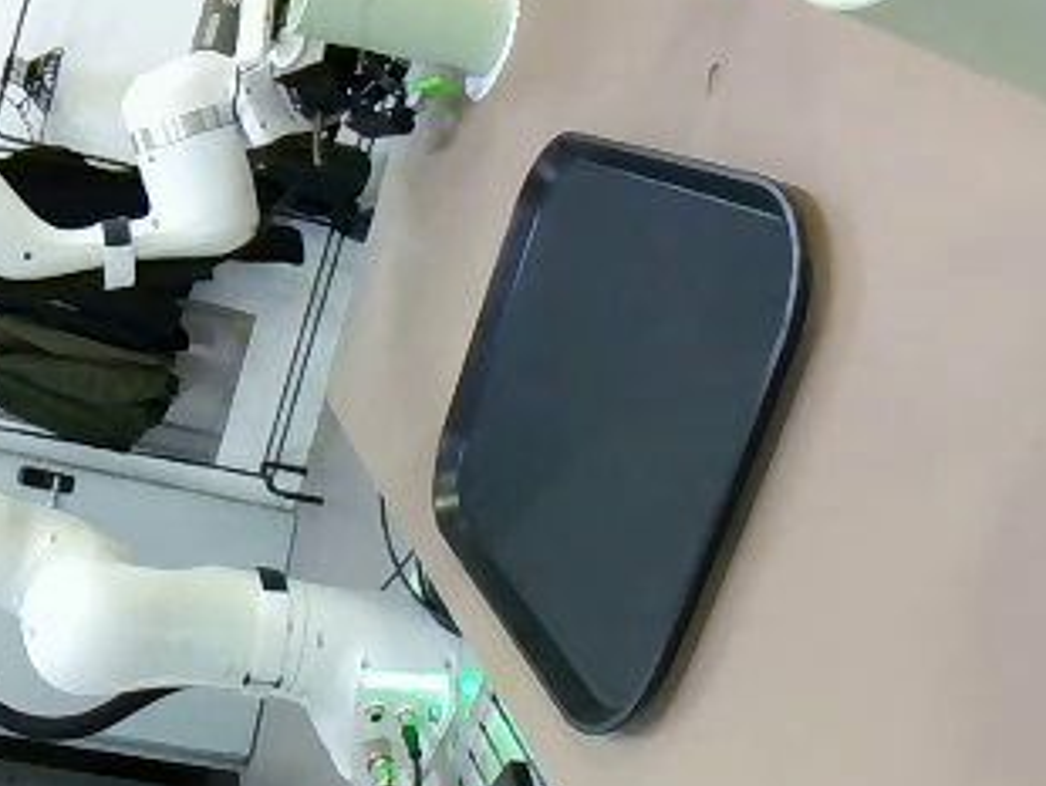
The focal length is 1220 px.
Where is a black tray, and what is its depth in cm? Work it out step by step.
Location: (646, 305)
Edge pixels: (532, 663), (694, 162)
Size in the image = sqrt((694 - 532)^2 + (663 - 162)^2) = 527 px
Real size ≈ 26.5 cm
Distance = focal length * real size / size in the image = 1220 * 26.5 / 527 = 61.3 cm
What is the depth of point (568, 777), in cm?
59.4
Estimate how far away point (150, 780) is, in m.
5.827
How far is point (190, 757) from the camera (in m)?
4.893
